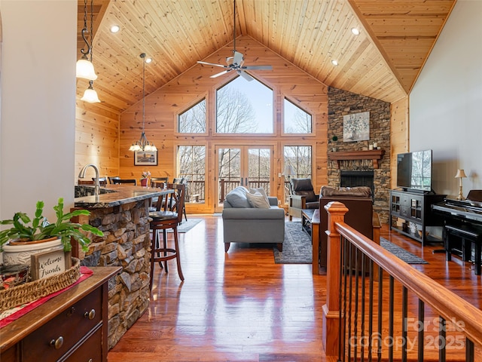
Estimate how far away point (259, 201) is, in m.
4.160
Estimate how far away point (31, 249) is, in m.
0.946
